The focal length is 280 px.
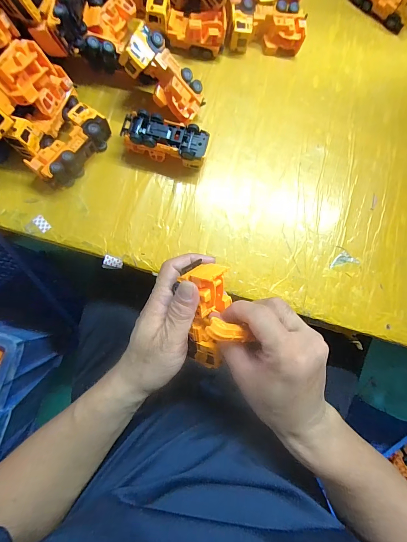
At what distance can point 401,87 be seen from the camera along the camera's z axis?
0.427 metres

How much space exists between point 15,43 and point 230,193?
0.279 meters

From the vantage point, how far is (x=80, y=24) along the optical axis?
310mm

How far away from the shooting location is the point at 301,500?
0.259 m

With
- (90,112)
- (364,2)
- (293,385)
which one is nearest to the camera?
(293,385)

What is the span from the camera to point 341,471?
24.2 centimetres

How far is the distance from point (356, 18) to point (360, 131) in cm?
18.5

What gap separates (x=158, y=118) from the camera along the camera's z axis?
1.085 ft

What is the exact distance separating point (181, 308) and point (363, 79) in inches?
17.82

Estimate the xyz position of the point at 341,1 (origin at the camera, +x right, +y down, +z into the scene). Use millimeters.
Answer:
(214, -420, 430)

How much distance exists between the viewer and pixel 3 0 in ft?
0.874

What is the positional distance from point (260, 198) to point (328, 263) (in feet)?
0.422

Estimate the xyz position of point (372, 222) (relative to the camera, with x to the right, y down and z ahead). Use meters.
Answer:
(0.239, -0.068, 0.391)

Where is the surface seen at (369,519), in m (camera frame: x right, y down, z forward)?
(0.151, 0.227, 0.252)

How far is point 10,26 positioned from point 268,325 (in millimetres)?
388

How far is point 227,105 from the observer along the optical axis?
1.277 feet

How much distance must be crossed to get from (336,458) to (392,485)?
0.244 feet

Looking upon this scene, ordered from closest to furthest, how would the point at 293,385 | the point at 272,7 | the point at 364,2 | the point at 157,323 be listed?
the point at 293,385 < the point at 157,323 < the point at 272,7 < the point at 364,2

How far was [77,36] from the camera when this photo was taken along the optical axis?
0.309m

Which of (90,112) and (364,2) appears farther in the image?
(364,2)

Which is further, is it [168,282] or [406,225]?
[406,225]

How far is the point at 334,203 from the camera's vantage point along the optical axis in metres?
0.384

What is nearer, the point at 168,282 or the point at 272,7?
the point at 168,282
